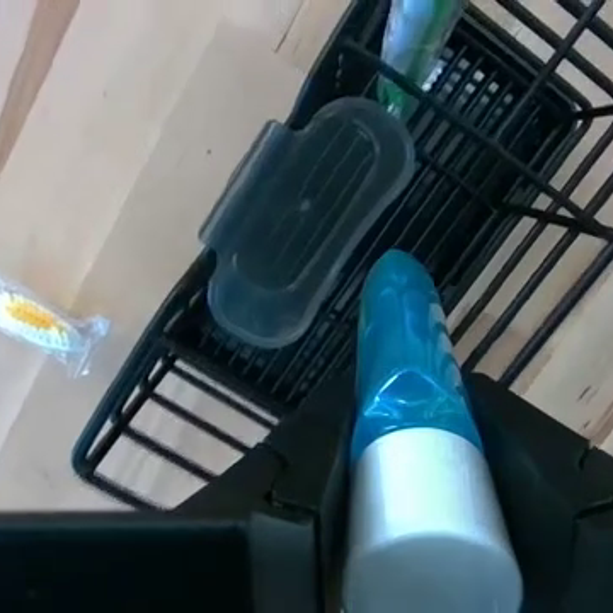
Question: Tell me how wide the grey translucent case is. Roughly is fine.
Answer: 3 cm

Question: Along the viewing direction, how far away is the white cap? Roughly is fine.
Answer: 7 cm

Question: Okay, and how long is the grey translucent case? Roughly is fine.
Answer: 6 cm

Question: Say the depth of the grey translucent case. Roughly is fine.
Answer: 12 cm

